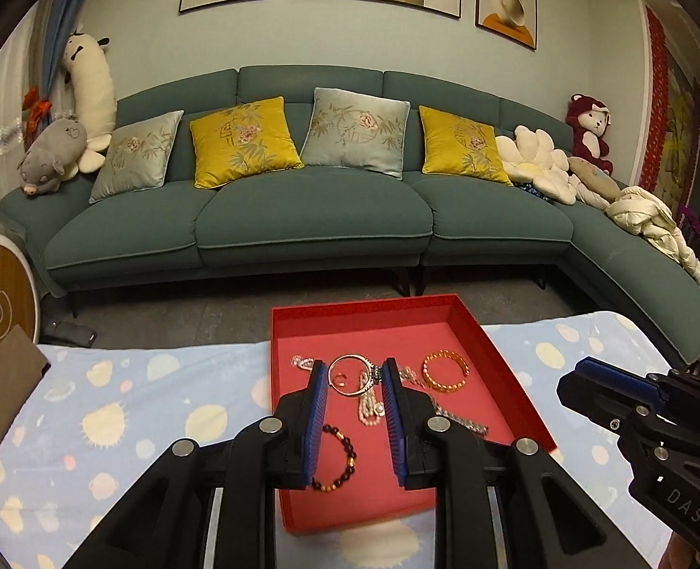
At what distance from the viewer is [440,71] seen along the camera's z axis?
122.7cm

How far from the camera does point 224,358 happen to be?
31.6 cm

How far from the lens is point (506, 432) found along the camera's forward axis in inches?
9.78

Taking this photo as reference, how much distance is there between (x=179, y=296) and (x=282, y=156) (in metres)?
0.670

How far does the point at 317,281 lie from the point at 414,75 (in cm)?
114.1

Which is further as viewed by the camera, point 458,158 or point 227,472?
point 458,158

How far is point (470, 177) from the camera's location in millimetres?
1095

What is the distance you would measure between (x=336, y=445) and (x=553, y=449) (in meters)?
0.203

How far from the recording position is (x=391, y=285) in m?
1.135

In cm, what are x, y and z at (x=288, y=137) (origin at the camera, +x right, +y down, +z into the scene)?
(-25.1, -59.4, 106.1)

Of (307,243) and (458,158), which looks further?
(458,158)

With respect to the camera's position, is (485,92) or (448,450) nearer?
(448,450)

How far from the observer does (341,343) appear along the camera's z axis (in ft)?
1.149

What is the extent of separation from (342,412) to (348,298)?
2.592ft

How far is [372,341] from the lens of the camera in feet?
1.169

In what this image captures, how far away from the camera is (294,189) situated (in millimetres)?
869

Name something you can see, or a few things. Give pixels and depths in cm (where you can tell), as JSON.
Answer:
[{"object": "long teal sofa", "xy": [307, 216], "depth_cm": 78.2}, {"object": "silver bangle", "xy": [354, 374]}, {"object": "red tray", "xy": [481, 366], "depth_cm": 31.2}, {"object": "dark bead bracelet", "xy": [340, 457]}, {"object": "pale chain", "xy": [368, 407]}, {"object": "pale blue cloth", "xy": [118, 414], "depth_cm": 22.5}]

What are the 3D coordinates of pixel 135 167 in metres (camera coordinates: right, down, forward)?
(-0.853, -0.476, 0.866)
